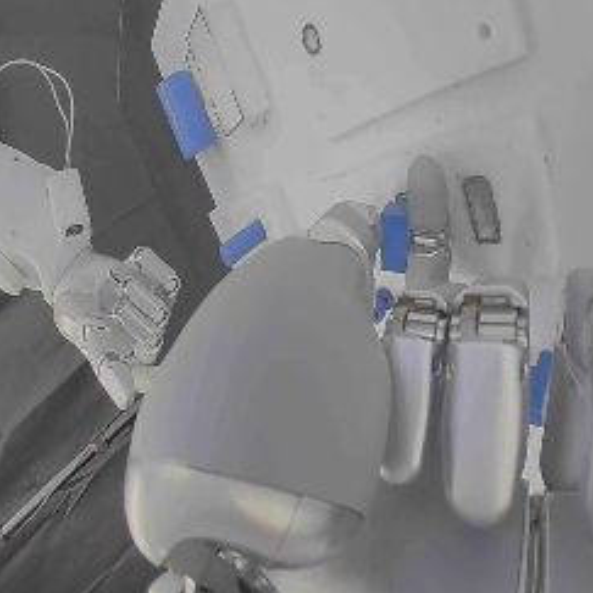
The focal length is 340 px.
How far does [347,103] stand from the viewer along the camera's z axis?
137mm

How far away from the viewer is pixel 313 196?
207 mm

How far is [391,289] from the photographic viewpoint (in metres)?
0.194

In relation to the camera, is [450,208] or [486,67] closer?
[486,67]

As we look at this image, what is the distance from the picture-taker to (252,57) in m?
0.182

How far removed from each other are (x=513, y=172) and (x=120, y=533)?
4.276ft

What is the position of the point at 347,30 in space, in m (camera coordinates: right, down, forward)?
(0.018, -0.086, 0.116)

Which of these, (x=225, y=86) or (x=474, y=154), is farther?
(x=225, y=86)

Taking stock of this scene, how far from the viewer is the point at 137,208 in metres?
0.996

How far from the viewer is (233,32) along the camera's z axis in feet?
0.579

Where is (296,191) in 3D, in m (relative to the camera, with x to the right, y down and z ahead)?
(-0.001, -0.057, 0.221)

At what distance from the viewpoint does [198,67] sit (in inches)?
8.44

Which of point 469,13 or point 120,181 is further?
point 120,181

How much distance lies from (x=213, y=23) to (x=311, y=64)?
0.260 ft

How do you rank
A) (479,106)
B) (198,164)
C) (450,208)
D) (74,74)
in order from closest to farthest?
(479,106)
(450,208)
(198,164)
(74,74)

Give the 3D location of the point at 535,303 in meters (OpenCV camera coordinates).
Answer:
(0.099, 0.005, 0.116)

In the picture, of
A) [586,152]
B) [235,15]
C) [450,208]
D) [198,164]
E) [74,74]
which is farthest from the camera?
[74,74]

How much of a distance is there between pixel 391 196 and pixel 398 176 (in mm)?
11

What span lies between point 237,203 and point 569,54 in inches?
9.75

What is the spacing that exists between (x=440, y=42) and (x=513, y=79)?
0.027 meters

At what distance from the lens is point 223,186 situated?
318 millimetres

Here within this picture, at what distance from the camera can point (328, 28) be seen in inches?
4.85
